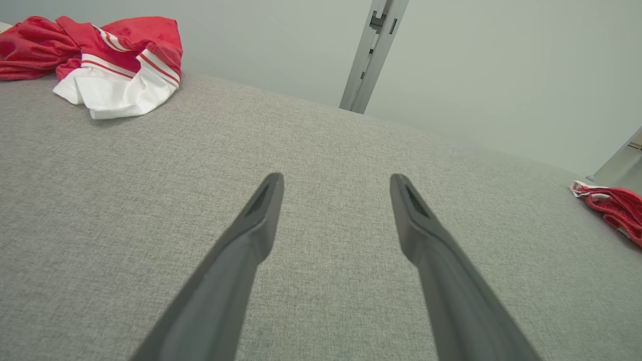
What's the camera depth reading for the spot at pixel (208, 290)?
=> 63 millimetres
I'm trying to figure out how much farther back the spot at pixel (546, 174) is than the spot at pixel (163, 251). Any idea?
=> 286 millimetres
i need the depth for the spot at pixel (205, 341)
=> 57 millimetres
The spot at pixel (139, 168) and the spot at pixel (323, 154): which is further from the camera?
=> the spot at pixel (323, 154)
Tell me how far into the scene the spot at pixel (523, 239) sits, measured from the camera.
=> 279 millimetres
Using depth, how far is the spot at pixel (163, 251) from the spot at pixel (139, 168)?
=> 86 millimetres
